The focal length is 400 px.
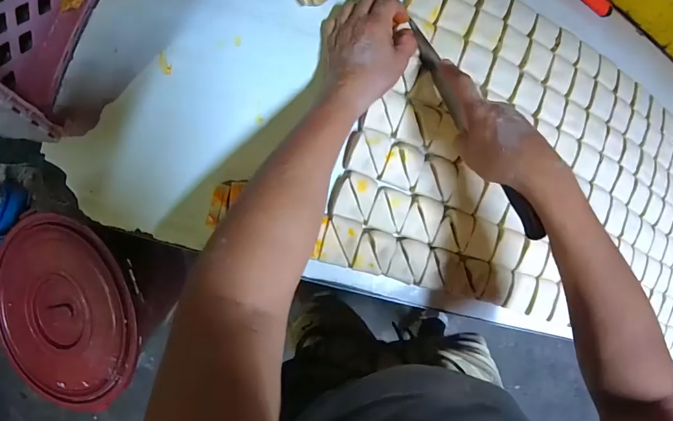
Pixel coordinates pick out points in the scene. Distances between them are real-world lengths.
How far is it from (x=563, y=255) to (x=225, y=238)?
0.28m

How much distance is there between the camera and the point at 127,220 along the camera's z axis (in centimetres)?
42.0

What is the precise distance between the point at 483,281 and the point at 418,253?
0.10 meters

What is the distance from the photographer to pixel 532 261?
1.591ft

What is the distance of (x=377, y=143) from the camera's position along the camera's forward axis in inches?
17.78

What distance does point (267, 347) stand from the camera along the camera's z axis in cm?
26.2

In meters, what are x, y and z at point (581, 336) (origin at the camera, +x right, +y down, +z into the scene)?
(0.215, 0.107, 0.290)

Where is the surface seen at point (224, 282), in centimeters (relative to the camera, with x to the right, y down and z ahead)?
(-8.1, 4.9, 27.6)

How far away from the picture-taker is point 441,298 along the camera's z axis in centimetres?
48.0

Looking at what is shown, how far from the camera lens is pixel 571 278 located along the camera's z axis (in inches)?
11.61

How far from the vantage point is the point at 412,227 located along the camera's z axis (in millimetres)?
459

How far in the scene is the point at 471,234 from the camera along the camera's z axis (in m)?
0.47

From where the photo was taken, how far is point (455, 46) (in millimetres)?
453

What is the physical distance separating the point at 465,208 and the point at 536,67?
0.23m

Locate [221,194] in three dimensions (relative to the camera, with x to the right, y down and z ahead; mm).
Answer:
(-125, -20, 418)
